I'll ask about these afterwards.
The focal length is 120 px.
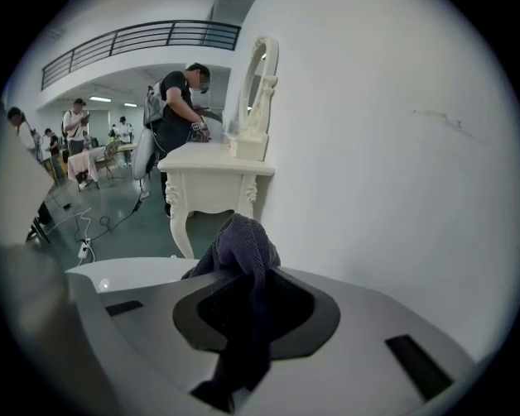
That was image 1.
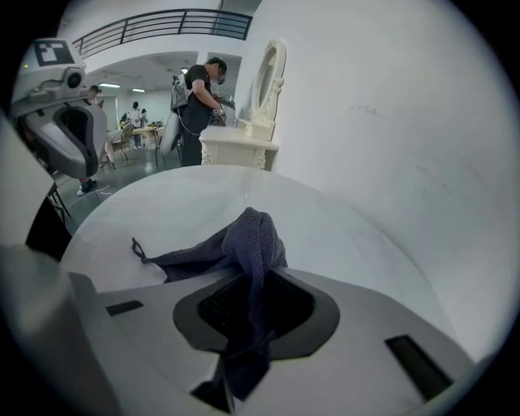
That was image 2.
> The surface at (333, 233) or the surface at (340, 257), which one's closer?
surface at (340, 257)
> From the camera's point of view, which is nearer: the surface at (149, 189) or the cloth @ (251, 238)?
cloth @ (251, 238)
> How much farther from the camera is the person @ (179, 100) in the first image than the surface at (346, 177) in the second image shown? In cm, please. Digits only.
27.1
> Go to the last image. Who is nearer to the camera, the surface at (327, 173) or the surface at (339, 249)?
surface at (339, 249)
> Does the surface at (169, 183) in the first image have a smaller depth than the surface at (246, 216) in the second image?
no
